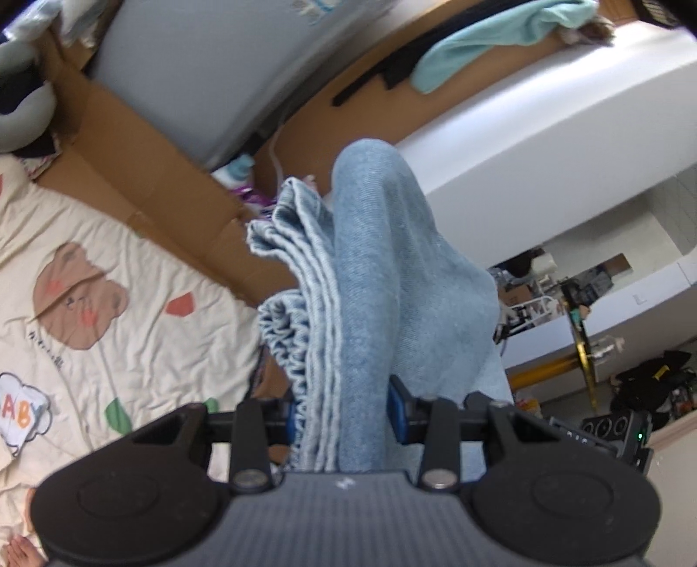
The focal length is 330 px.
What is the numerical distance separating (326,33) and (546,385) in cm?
240.8

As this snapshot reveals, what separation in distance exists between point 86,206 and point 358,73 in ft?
2.295

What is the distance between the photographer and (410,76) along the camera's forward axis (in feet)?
2.013

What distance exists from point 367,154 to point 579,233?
3.226 metres

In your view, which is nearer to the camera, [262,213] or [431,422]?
[431,422]

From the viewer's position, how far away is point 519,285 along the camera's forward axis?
228.0 centimetres

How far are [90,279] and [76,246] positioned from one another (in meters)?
0.082

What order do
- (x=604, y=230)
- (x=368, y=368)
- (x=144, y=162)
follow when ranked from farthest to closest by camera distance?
(x=604, y=230) → (x=144, y=162) → (x=368, y=368)

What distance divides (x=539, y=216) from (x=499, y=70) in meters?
0.419

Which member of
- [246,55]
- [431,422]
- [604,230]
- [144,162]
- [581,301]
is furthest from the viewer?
[604,230]

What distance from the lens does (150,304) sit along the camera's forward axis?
57.7 cm

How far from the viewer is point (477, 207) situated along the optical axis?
54.4 cm

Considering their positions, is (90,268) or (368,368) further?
(90,268)

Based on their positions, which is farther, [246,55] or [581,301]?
[581,301]

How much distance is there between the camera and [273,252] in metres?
0.143

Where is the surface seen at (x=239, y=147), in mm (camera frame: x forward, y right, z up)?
(650, -244, 374)

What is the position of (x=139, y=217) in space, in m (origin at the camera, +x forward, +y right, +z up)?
(0.630, -0.487, 0.218)

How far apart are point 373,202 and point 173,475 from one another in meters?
0.124

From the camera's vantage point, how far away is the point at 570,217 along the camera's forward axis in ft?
1.692

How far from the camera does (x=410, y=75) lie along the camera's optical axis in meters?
0.609

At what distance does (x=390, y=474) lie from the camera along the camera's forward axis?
0.062 meters

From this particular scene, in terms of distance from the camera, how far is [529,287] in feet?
7.728

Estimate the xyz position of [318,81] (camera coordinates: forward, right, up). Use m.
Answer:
(0.675, -0.069, 0.584)
